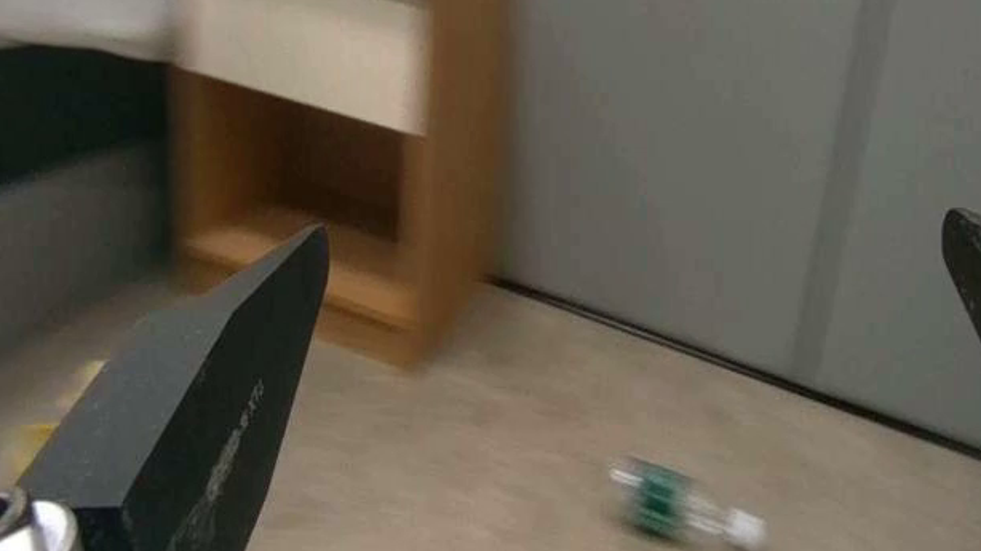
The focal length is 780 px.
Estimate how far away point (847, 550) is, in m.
0.912
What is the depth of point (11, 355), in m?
1.012
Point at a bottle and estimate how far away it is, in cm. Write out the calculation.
Pixel: (663, 507)
Opposite edges: (617, 488), (764, 531)
Size in the image = sqrt((764 - 617)^2 + (531 - 488)^2) = 153 px
True size: about 17.5 cm
Depth = focal length * true size / size in the image = 780 * 17.5 / 153 = 89.2 cm
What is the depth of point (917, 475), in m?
1.067
